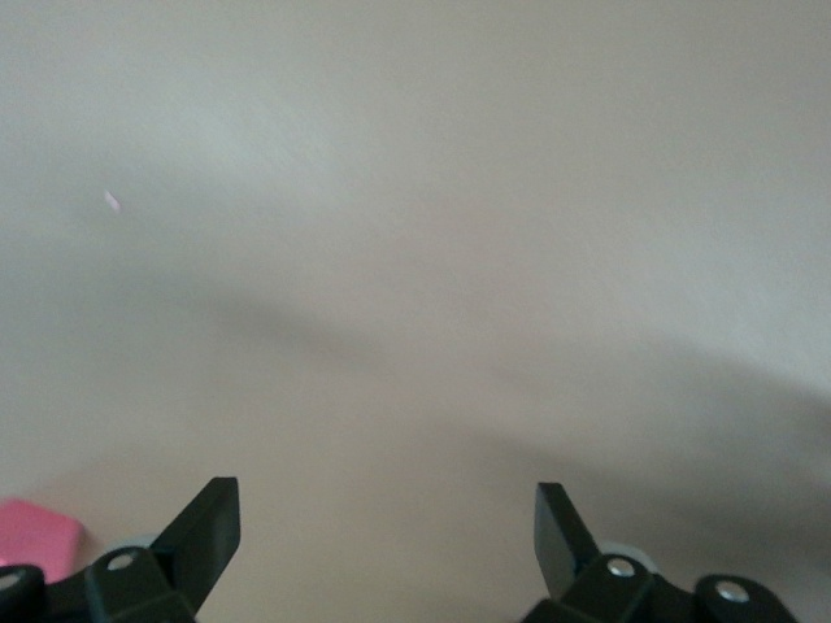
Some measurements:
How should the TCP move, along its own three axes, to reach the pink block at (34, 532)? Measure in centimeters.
left: 27.9, down: 11.8, forward: 20.1

